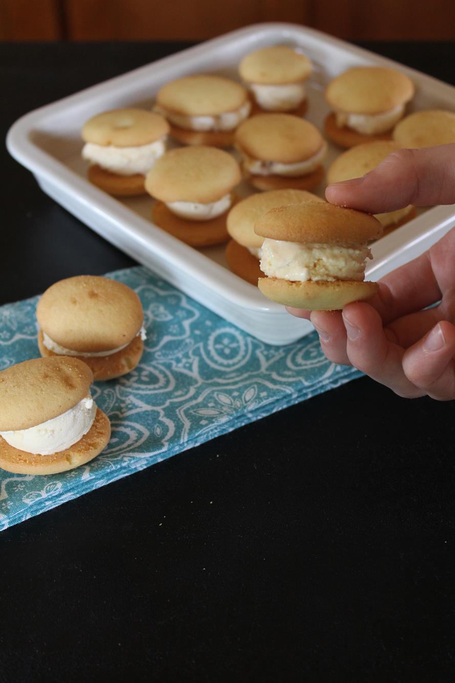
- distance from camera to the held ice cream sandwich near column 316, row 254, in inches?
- About 21.5 inches.
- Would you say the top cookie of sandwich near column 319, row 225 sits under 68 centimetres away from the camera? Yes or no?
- Yes.
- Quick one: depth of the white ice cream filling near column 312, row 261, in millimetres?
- About 545 millimetres.
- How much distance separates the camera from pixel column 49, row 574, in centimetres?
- About 56.3 centimetres.
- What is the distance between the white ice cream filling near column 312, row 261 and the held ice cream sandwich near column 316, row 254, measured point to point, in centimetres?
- About 0.3 centimetres.
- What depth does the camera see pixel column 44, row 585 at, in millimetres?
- About 558 millimetres.
